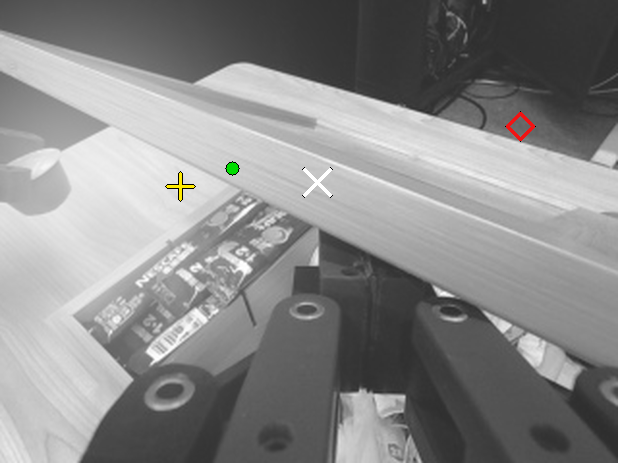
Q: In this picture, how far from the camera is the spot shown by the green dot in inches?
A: 4.0 inches, roughly.
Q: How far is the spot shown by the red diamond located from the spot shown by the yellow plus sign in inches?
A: Somewhere around 59.1 inches.
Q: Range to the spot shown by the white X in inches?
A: 3.5 inches.
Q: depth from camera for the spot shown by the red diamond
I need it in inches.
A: The spot shown by the red diamond sits about 61.4 inches away.
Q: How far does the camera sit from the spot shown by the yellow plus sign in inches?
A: Somewhere near 17.2 inches.
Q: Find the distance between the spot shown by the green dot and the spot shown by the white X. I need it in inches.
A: That's roughly 1.0 inches.
